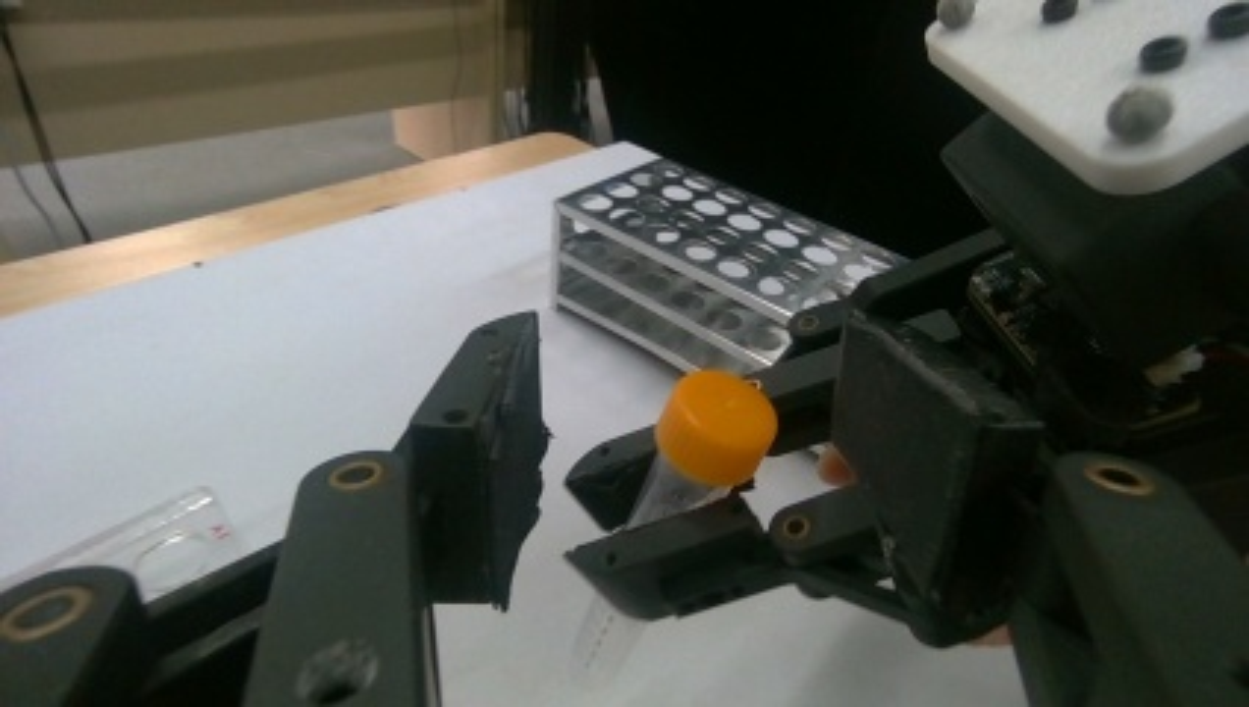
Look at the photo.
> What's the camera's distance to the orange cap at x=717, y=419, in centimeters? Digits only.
12
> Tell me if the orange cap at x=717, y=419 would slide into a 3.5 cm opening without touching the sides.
Yep.
